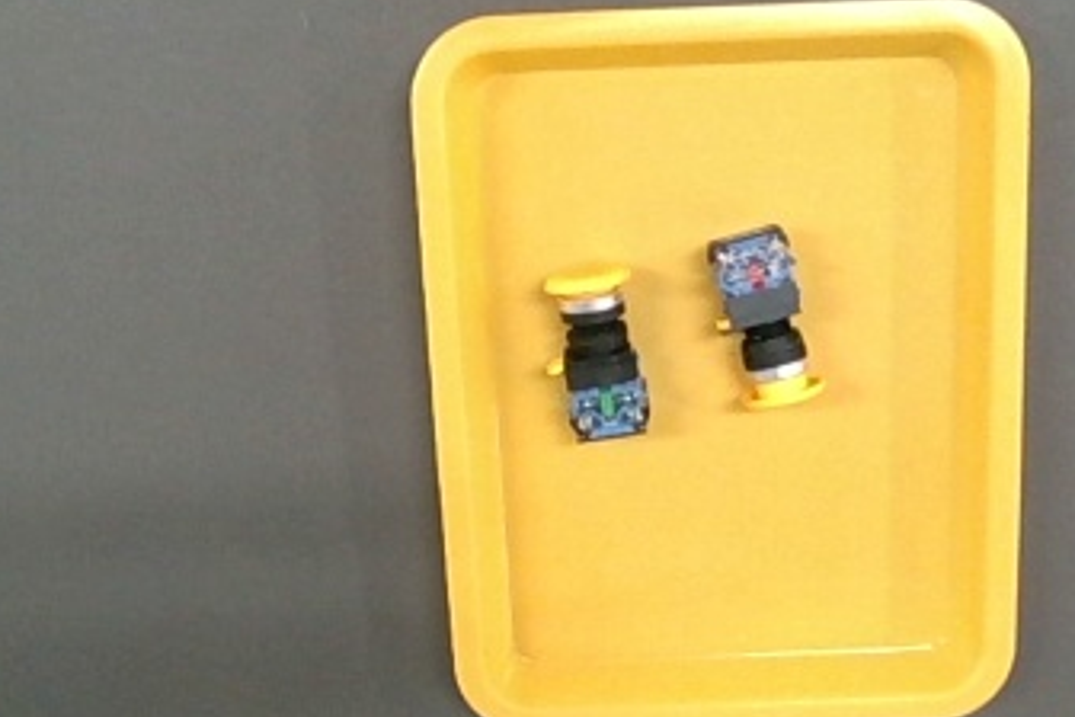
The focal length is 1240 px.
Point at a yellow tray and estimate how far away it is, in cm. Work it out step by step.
Location: (801, 564)
Edges: (432, 377), (1023, 357)
Size in pixels = sqrt((1023 - 432)^2 + (377 - 357)^2) = 591 px
Physical size ≈ 26.5 cm
Distance = focal length * physical size / size in pixels = 1240 * 26.5 / 591 = 55.6 cm
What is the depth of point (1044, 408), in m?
0.585
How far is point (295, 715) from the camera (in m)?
0.626
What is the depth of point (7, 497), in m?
0.605
